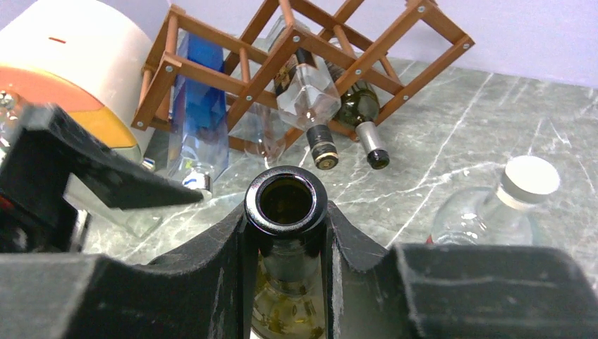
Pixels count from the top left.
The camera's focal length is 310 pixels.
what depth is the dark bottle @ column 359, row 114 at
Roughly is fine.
46 cm.

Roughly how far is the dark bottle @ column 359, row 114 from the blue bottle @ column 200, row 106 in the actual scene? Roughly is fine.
23 cm.

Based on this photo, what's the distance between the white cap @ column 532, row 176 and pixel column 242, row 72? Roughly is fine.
37 cm.

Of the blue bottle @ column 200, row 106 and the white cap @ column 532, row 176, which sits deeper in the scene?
The blue bottle.

